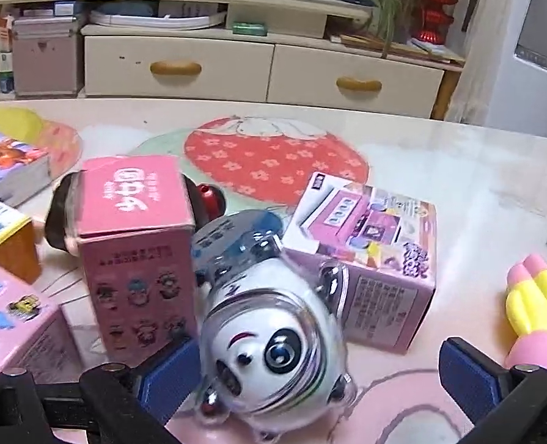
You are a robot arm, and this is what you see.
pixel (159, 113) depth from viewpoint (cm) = 39.9
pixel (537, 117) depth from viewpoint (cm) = 122.9
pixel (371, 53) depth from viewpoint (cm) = 125.4
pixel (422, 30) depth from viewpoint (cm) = 140.6
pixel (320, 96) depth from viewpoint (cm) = 130.8
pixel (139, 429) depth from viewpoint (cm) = 7.3
